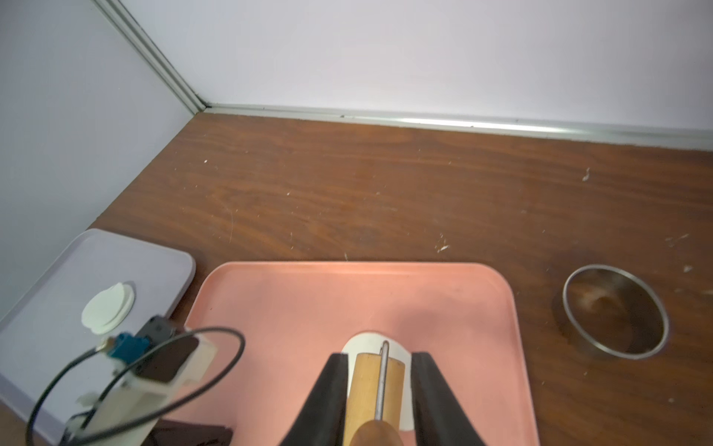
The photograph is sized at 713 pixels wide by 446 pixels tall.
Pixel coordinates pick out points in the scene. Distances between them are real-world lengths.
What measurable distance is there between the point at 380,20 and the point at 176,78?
53.4 centimetres

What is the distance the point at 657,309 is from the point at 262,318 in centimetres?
39.5

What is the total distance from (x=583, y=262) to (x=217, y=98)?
75.9cm

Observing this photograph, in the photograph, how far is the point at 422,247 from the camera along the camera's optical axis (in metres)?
0.32

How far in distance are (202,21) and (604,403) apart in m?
0.74

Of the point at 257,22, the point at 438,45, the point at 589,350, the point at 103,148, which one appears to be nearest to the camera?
the point at 589,350

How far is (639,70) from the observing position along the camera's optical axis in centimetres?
28.8

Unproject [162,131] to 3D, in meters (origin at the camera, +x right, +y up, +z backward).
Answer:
(-0.503, 0.218, -0.607)

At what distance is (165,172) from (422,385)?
67.0 centimetres

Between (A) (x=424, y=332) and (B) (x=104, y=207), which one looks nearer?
(A) (x=424, y=332)

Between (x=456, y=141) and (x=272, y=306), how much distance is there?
35.9 cm

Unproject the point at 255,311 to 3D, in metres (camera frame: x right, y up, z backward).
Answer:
(-0.144, -0.100, -0.318)

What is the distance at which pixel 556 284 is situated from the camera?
0.869ft

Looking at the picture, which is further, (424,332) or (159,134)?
(159,134)

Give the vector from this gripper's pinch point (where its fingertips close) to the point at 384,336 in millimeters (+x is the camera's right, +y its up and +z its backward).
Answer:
(17, -60, -176)

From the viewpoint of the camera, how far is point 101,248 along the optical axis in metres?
0.45

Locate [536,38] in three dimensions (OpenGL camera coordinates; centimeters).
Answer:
(20.3, 21.3, -30.1)

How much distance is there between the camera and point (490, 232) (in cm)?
31.2

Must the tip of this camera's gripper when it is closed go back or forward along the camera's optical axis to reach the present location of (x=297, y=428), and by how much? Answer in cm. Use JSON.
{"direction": "back", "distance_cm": 2.9}

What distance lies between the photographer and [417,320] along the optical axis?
10.78 inches

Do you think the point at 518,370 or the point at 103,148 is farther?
the point at 103,148

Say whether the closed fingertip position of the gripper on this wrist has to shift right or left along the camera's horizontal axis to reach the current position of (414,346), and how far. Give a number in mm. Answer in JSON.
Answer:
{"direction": "right", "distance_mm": 48}

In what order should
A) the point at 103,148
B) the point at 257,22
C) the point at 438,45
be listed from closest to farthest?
the point at 438,45, the point at 257,22, the point at 103,148

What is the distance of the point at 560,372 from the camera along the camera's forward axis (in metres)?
0.23

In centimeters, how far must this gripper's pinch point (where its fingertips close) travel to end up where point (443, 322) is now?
19.5

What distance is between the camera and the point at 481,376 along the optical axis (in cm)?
23.5

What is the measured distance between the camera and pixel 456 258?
0.994 ft
